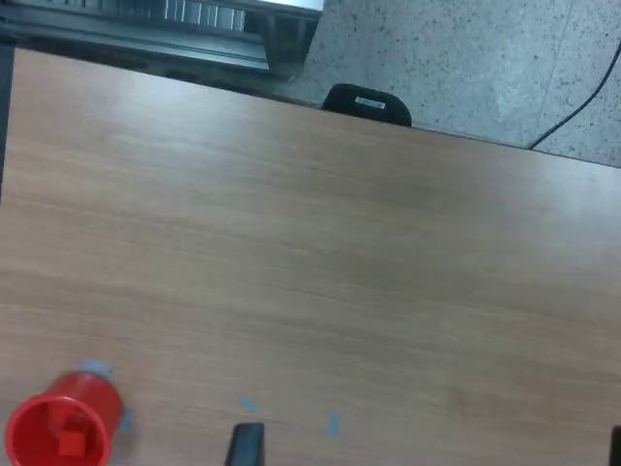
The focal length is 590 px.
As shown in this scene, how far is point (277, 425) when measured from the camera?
0.632m

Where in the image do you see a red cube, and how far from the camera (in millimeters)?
[71, 442], 593 millimeters

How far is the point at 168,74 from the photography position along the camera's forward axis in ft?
3.987

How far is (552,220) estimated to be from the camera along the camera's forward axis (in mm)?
604

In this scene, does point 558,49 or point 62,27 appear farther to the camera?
point 558,49

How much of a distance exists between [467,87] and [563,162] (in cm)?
72.3

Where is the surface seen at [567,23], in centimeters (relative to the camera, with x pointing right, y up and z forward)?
(54.5, 44.7, 127.0)

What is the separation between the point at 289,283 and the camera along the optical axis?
1.981 feet

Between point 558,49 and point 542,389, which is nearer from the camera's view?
point 542,389

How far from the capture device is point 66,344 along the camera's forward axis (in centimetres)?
60.6

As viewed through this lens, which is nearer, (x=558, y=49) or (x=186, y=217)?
(x=186, y=217)

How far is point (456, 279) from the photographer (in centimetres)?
61.1

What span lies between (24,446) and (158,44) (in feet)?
2.479

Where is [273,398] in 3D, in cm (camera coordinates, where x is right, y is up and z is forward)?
(-3.8, -17.2, 62.6)

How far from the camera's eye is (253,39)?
109.4 centimetres

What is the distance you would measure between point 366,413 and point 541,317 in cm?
20.9

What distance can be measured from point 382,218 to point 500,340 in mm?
181

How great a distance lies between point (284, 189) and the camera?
1.924 feet
